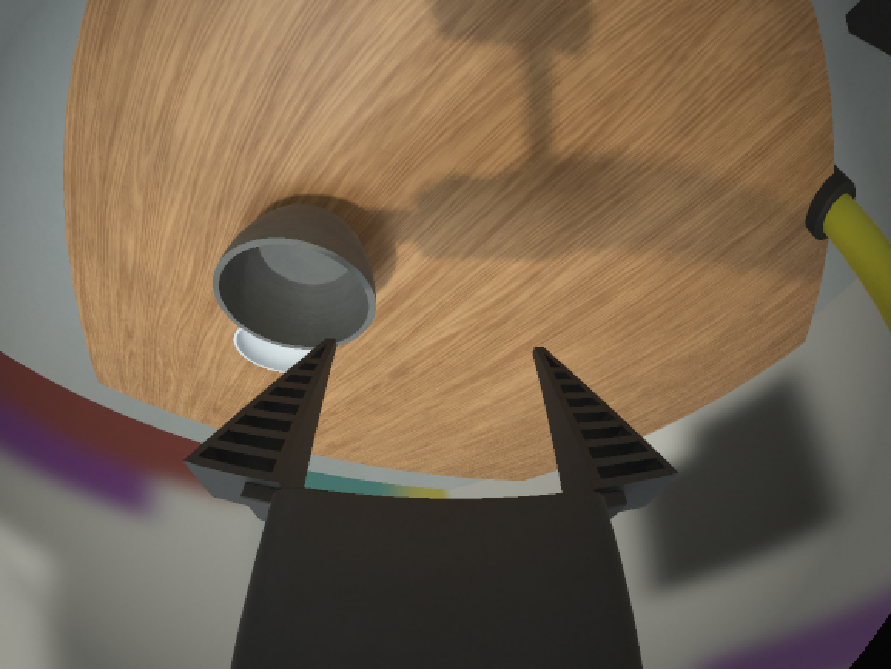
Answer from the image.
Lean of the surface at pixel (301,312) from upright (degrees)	17
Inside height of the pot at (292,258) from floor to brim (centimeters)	5
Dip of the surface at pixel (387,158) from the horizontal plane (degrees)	0
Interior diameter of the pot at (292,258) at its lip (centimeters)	10
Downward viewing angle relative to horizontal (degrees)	34
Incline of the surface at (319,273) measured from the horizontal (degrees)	0
